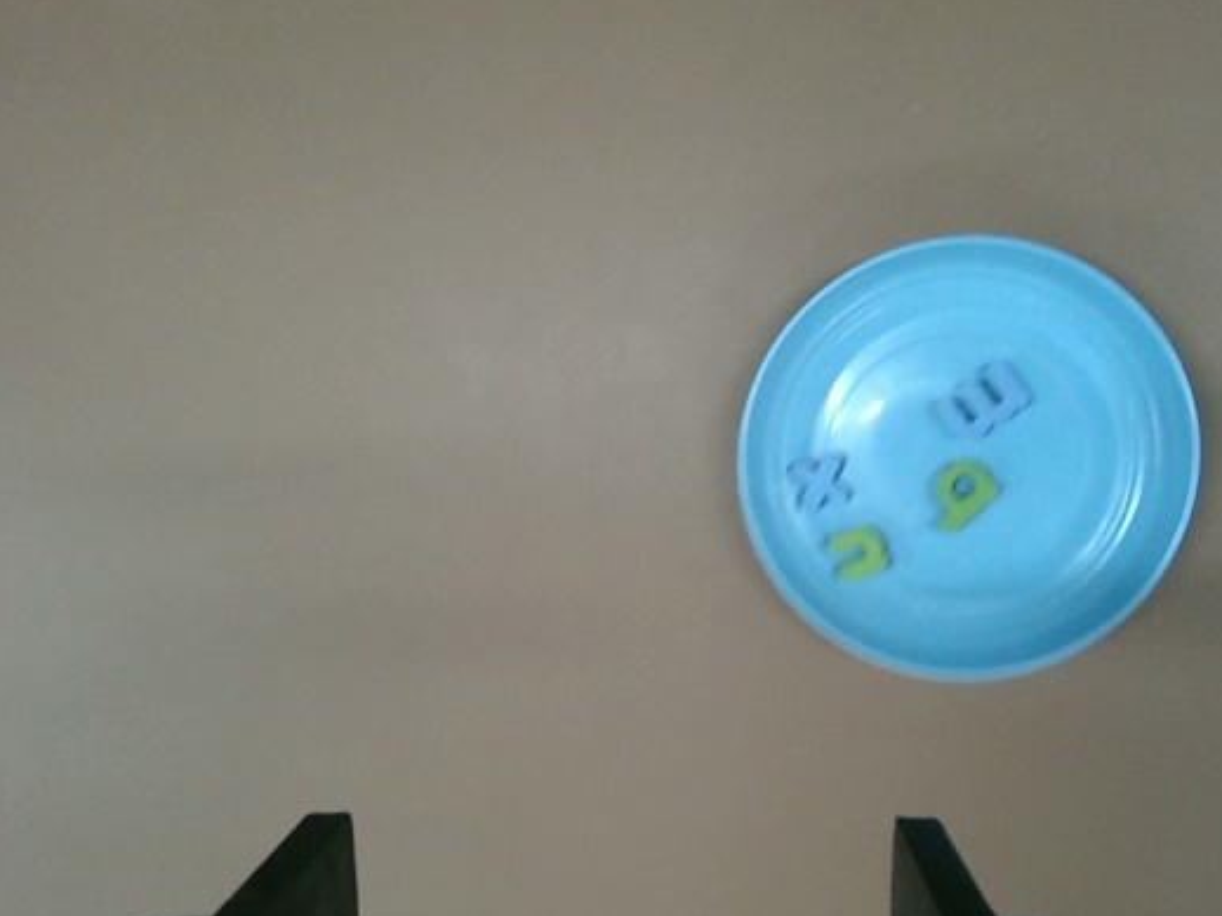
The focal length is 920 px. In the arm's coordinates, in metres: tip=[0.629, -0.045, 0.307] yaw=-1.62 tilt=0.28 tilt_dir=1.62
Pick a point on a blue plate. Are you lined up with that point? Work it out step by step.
Blue plate: pixel (1096, 420)
Spot straight below the gripper: (829, 579)
Offset right in the picture ≈ 0.118 m
Offset up in the picture ≈ 0.076 m
Picture right, in the arm's axes = (cos(yaw), sin(yaw)) = (cos(-1.62), sin(-1.62)) = (-0.049, -0.999)
Picture up, in the arm's axes = (-sin(yaw), cos(yaw)) = (0.999, -0.049)
Move = offset right × picture right + offset up × picture up = 0.118 × (-0.049, -0.999) + 0.076 × (0.999, -0.049) = (0.070, -0.122) m
Goal = tip + move = (0.629, -0.045) + (0.070, -0.122) = (0.699, -0.167) m
Length of the move = √(0.070² + (-0.122)²) = 0.141 m
Lined up (within 0.02 m)? 0.141 ≥ 0.02, so no
